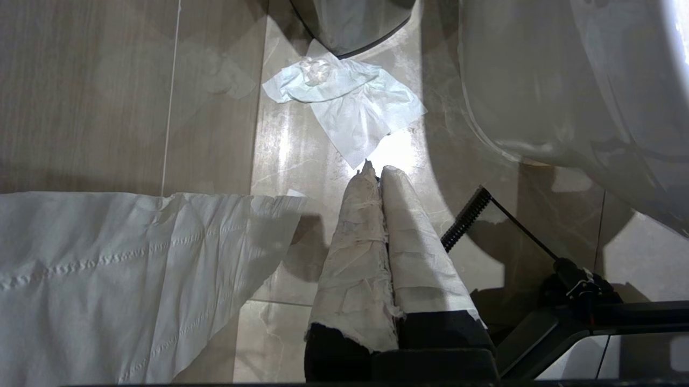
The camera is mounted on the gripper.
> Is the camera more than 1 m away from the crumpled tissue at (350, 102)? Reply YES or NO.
NO
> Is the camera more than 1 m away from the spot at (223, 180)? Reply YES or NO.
NO
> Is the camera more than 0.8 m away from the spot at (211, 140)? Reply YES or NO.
NO
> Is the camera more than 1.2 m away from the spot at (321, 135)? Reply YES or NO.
NO
